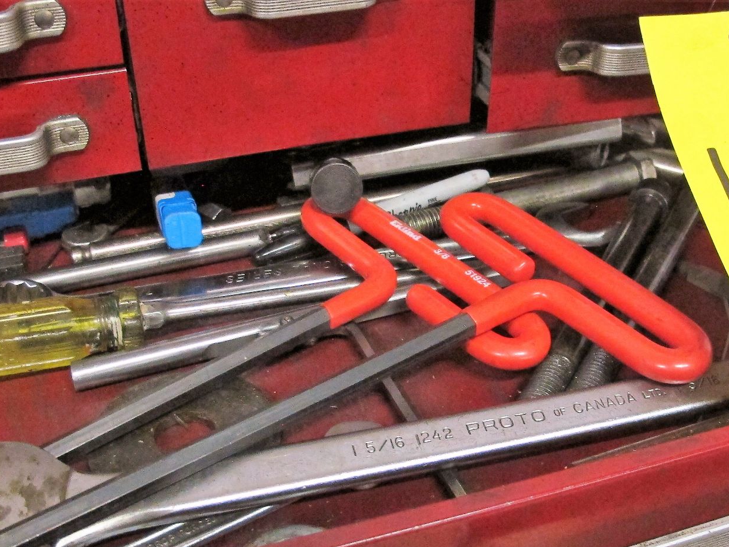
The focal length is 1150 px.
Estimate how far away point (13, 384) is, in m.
0.48
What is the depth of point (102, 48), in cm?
45.3
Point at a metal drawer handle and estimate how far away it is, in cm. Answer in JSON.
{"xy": [636, 52], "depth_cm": 50.0}
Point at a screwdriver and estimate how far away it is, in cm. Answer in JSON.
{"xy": [76, 324], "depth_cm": 47.9}
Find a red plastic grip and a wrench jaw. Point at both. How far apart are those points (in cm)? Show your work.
Red plastic grip: pixel (563, 298), depth ~ 47.3 cm
Wrench jaw: pixel (12, 504), depth ~ 40.6 cm
Offset in the image plane ~ 21.6 cm
Depth offset = 47.3 - 40.6 = 6.7 cm
Straight-line distance = sqrt(offset in the image plane**2 + depth offset**2) = sqrt(21.6**2 + 6.7**2) = 22.6 cm
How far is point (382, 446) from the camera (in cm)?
42.3
